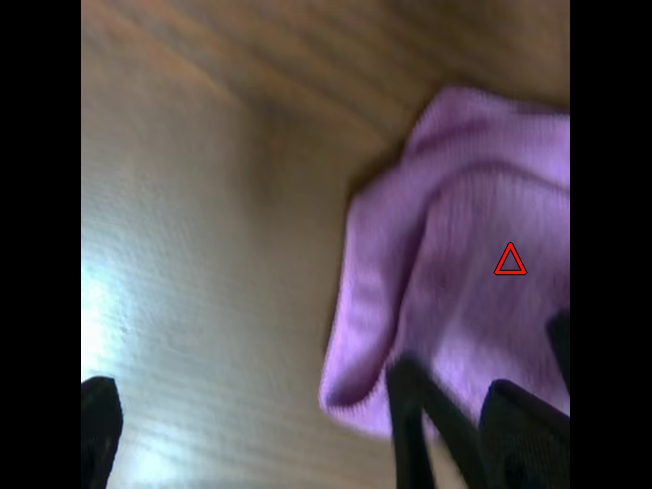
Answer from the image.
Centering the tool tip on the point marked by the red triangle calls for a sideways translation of ten centimetres right.
